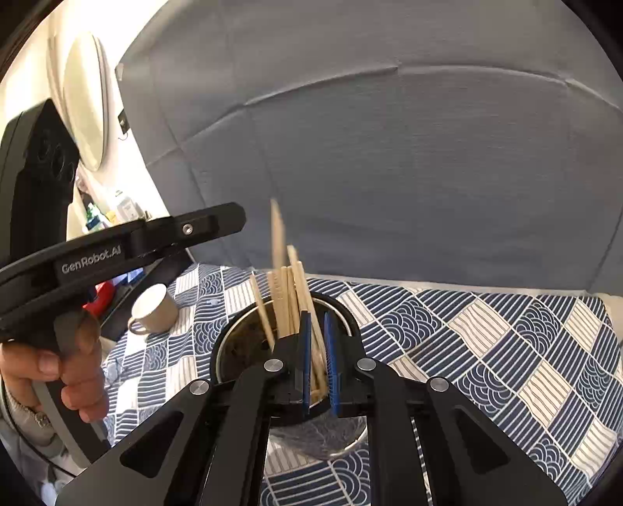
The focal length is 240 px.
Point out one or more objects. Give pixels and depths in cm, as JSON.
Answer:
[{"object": "round metal holder", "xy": [226, 350], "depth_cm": 16.4}, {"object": "beige mug", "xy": [154, 311], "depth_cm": 38.2}, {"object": "chopsticks", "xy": [288, 296], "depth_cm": 18.0}, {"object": "blue-and-white patterned tablecloth", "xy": [487, 350], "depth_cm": 23.4}]

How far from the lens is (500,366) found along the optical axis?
8.23 inches

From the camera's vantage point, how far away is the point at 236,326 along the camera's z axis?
17.7 cm

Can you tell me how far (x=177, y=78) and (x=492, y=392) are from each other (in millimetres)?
653

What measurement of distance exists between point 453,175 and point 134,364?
62.9cm

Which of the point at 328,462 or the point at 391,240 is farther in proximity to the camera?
the point at 391,240

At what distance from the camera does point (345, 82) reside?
21.1 cm

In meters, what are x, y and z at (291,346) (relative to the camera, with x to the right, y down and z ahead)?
(-0.008, 0.036, 0.093)

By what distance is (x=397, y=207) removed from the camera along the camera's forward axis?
289mm

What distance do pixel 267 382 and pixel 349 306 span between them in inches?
12.15

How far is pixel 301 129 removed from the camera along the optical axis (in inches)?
10.69

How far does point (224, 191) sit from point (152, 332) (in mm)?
342

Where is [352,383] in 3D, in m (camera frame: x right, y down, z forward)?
(0.014, 0.043, 0.074)

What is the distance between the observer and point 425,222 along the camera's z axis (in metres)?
0.285

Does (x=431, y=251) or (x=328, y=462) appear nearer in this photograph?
(x=328, y=462)

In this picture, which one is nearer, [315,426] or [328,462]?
[315,426]

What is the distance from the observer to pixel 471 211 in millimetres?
245

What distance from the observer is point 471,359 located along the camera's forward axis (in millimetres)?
235
